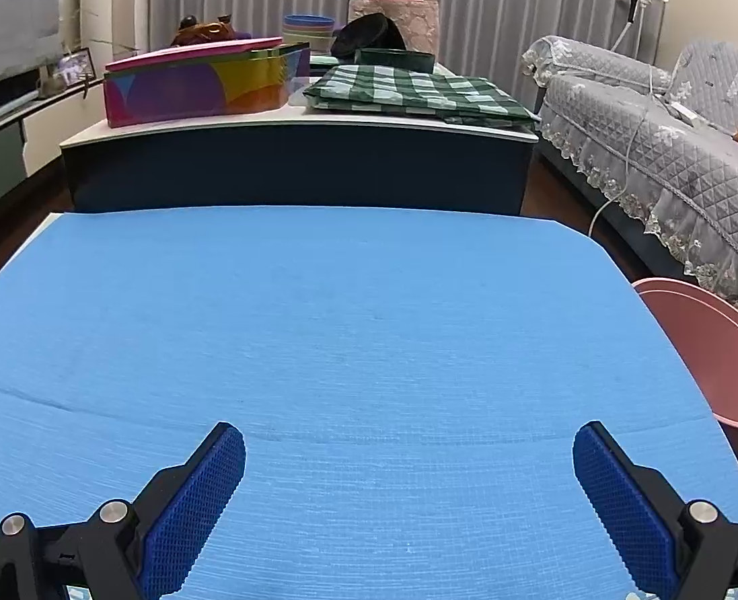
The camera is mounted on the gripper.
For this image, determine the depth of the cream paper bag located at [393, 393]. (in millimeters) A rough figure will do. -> not in the image
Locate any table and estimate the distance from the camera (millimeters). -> [309, 342], 289 mm
